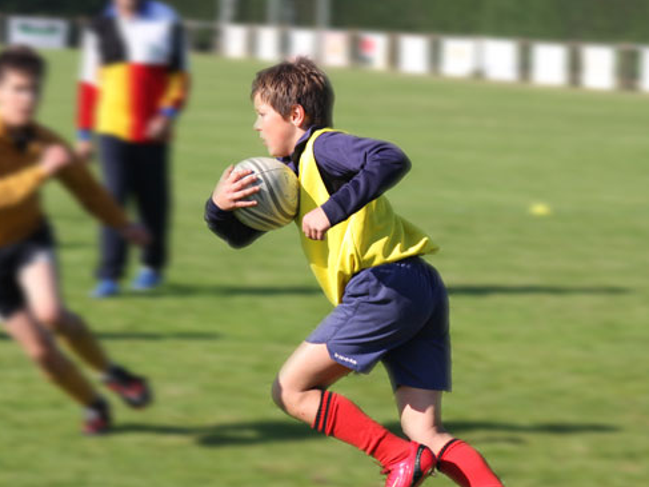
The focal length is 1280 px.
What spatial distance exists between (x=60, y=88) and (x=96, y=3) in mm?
30169

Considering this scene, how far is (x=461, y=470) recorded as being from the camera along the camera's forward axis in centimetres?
471

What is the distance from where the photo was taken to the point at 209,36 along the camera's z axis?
5820cm

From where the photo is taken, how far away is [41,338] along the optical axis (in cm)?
615

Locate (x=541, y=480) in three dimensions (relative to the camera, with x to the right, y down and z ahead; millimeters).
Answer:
(1015, 1109, 6012)

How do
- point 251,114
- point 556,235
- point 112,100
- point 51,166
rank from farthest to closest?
point 251,114 → point 556,235 → point 112,100 → point 51,166

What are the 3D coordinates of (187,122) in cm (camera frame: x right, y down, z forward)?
(-260, -230, 2425)

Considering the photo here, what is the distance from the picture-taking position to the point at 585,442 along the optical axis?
6.68 meters

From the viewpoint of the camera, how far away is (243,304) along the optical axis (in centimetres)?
997

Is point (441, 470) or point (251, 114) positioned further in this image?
point (251, 114)

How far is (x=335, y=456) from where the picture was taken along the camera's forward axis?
6.33 m

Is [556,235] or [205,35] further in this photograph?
[205,35]

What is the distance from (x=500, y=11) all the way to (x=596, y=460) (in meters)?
45.5

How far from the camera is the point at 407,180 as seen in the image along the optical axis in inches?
689

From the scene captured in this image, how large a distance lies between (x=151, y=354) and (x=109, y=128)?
7.48 feet

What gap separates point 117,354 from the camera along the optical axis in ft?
27.1

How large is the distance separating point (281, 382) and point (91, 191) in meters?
2.41

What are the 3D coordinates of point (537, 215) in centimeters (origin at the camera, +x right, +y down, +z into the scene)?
(248, -33, 1494)

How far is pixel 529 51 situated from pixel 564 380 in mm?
35761

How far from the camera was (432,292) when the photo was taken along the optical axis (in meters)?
4.70

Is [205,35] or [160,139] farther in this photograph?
[205,35]

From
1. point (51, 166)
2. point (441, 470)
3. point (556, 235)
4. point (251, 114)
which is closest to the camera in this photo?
point (441, 470)

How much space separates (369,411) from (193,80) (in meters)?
29.6
